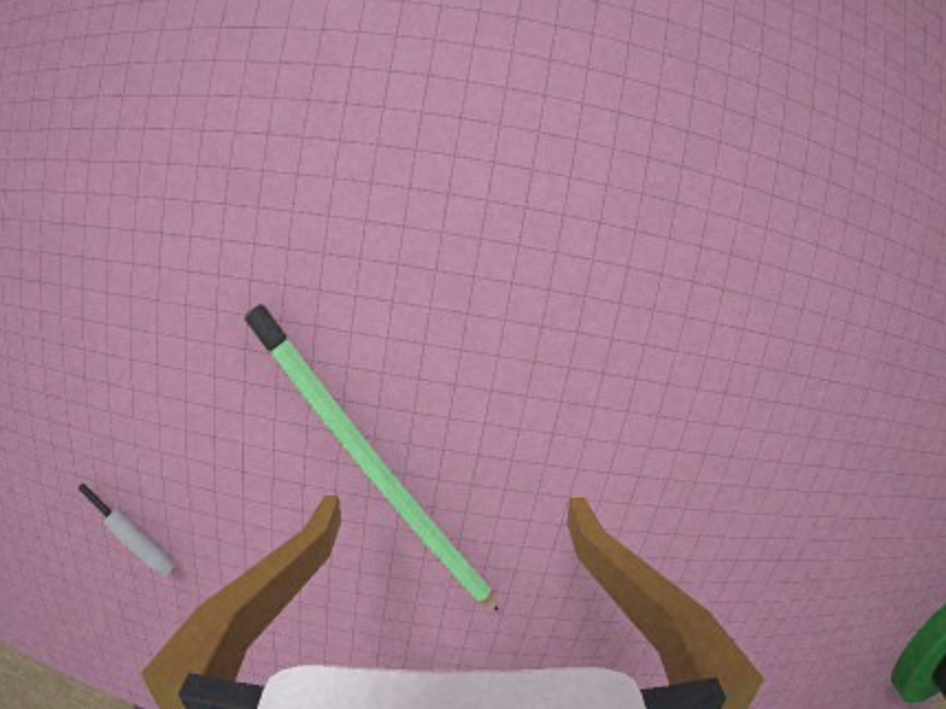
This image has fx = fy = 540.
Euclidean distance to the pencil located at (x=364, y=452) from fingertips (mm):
42
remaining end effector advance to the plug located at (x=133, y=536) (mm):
29
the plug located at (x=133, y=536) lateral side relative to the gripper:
left
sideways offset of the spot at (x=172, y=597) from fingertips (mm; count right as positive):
-127
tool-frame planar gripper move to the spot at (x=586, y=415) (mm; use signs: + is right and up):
[+44, +14]
